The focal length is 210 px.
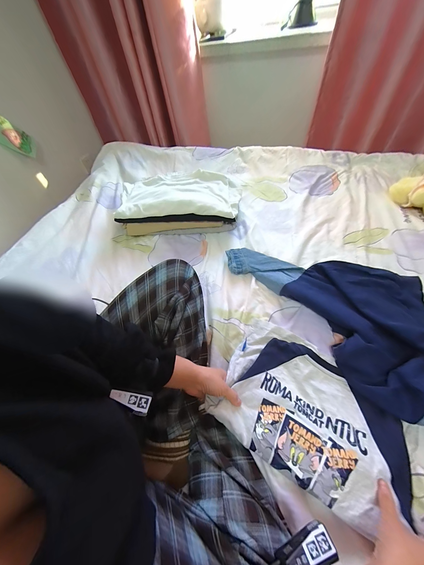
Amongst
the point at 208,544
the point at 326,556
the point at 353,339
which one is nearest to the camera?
the point at 326,556

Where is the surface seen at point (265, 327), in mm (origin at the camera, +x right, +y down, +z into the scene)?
(135, 113, 534)

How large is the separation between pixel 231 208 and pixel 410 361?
59.3 cm

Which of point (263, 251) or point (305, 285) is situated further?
point (263, 251)

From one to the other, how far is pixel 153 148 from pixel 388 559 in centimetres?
134.7

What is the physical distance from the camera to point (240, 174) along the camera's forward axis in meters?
0.907

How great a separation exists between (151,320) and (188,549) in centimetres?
31.8

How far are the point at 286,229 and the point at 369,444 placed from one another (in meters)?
0.575

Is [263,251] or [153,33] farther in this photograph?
[153,33]

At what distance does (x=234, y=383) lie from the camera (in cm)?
43.3

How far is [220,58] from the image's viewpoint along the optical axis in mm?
842

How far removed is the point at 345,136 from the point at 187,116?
960 mm

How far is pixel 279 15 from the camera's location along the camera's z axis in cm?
115.0

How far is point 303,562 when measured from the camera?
0.242 meters

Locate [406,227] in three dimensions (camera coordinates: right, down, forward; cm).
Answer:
(59.4, -16.7, 64.8)

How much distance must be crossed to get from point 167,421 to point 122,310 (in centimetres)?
22.4

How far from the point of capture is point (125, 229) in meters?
0.761

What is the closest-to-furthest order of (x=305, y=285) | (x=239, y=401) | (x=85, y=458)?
(x=85, y=458) < (x=239, y=401) < (x=305, y=285)

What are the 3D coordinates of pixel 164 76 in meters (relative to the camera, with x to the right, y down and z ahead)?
(-0.307, -1.347, 1.385)

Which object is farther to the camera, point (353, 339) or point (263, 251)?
point (263, 251)

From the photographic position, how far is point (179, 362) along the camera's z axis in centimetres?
37.5

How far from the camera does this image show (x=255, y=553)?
0.267 meters

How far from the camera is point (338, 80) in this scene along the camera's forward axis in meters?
0.946
